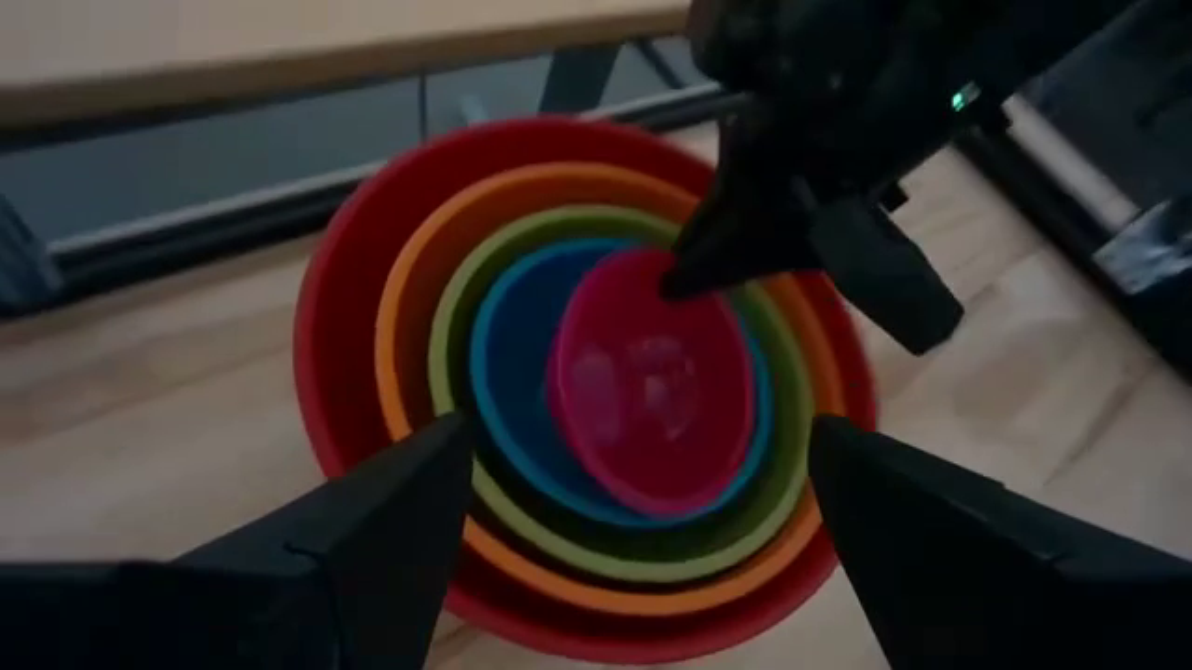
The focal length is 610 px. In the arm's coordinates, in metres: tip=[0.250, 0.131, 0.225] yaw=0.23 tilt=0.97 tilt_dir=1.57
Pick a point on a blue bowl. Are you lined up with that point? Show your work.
Blue bowl: pixel (513, 354)
Spot straight below the gripper: (515, 586)
Gap right in the image ≈ -0.004 m
Gap up in the image ≈ 0.113 m
Image right, in the arm's axes = (cos(yaw), sin(yaw)) = (cos(0.23), sin(0.23)) = (0.974, 0.228)
Image up, in the arm's axes = (-sin(yaw), cos(yaw)) = (-0.228, 0.974)
Move = gap right × image right + gap up × image up = -0.004 × (0.974, 0.228) + 0.113 × (-0.228, 0.974) = (-0.030, 0.109) m
Target = tip + move = (0.250, 0.131) + (-0.030, 0.109) = (0.220, 0.240) m
Distance to move = √((-0.030)² + 0.109²) = 0.113 m
Lined up (within 0.02 m)? 0.113 ≥ 0.02, so no
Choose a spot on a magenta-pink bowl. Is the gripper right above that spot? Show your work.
Magenta-pink bowl: pixel (652, 380)
Spot straight below the gripper: (515, 586)
Gap right in the image ≈ 0.072 m
Gap up in the image ≈ 0.115 m
Image right, in the arm's axes = (cos(yaw), sin(yaw)) = (cos(0.23), sin(0.23)) = (0.974, 0.228)
Image up, in the arm's axes = (-sin(yaw), cos(yaw)) = (-0.228, 0.974)
Move = gap right × image right + gap up × image up = 0.072 × (0.974, 0.228) + 0.115 × (-0.228, 0.974) = (0.044, 0.128) m
Target = tip + move = (0.250, 0.131) + (0.044, 0.128) = (0.294, 0.259) m
Distance to move = √(0.044² + 0.128²) = 0.135 m
Lined up (within 0.02 m)? 0.135 ≥ 0.02, so no
